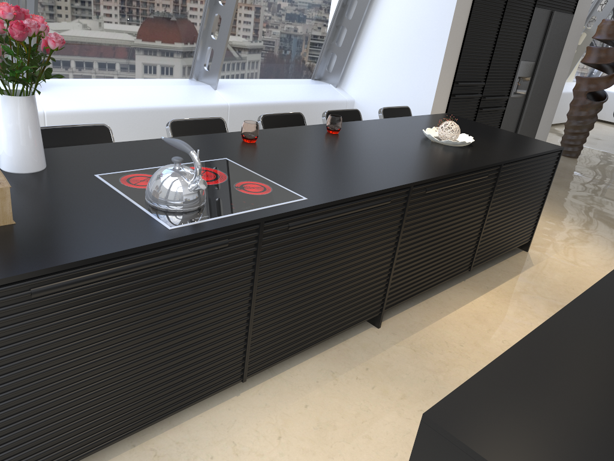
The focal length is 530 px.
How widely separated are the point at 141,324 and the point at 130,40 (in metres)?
3.28

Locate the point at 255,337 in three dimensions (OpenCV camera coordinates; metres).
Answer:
(-0.21, 0.44, 2.20)

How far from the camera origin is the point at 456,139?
3474mm

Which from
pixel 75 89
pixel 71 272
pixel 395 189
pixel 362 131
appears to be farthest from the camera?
pixel 75 89

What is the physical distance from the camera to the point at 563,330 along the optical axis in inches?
59.5

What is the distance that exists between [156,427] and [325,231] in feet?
3.39

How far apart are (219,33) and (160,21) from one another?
49 centimetres

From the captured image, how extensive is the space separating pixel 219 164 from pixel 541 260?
281 centimetres

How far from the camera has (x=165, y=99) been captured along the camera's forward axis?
14.3ft

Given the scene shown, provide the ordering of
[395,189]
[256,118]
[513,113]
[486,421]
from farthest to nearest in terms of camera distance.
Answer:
[513,113], [256,118], [395,189], [486,421]

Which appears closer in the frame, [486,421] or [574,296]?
[486,421]

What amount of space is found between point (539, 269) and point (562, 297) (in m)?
0.40

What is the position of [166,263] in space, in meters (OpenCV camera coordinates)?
(-0.46, 0.11, 1.72)

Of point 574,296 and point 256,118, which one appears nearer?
point 574,296

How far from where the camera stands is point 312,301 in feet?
7.86

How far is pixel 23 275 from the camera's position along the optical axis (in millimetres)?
1397

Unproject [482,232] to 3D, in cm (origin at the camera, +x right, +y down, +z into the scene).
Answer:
(113, 1, 343)

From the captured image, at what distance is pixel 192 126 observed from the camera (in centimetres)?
313

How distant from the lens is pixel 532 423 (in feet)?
3.74

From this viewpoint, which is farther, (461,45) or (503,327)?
(461,45)

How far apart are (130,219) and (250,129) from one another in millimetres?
1160

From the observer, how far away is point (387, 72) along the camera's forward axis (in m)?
5.40

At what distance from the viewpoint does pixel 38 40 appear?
204 cm
